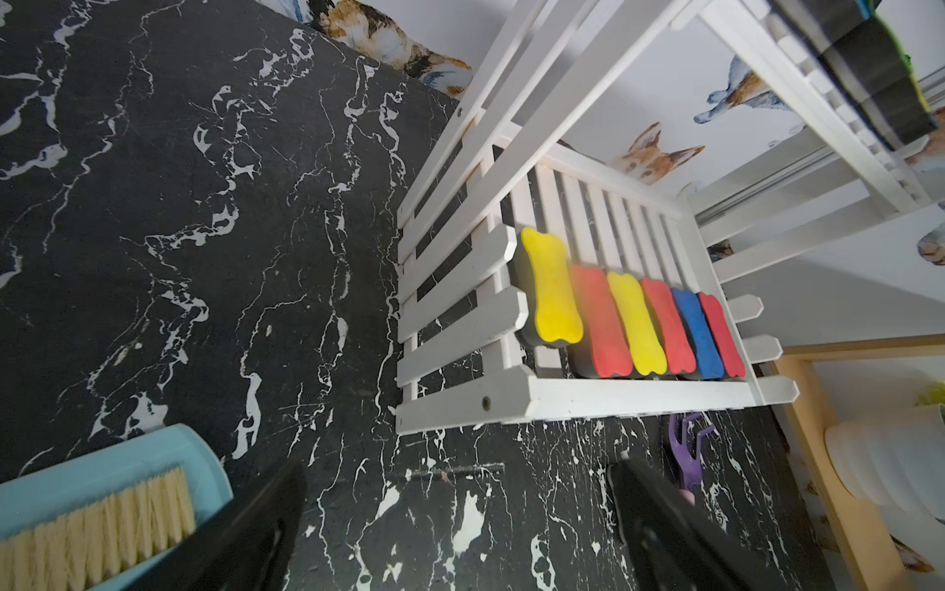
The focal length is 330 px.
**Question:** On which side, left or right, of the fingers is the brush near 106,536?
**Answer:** left

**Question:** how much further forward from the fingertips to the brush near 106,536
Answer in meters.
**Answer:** 0.038

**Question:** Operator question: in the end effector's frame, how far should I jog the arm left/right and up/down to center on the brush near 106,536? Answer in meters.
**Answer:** left by 0.189, then down by 0.101

